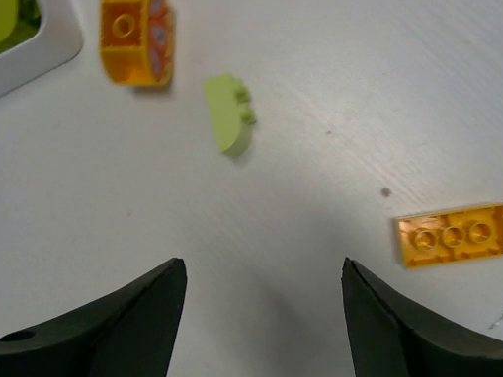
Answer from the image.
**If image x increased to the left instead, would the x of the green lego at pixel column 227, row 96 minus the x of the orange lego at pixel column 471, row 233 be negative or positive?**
Positive

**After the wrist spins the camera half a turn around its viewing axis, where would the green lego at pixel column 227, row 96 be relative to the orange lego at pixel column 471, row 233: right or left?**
Right

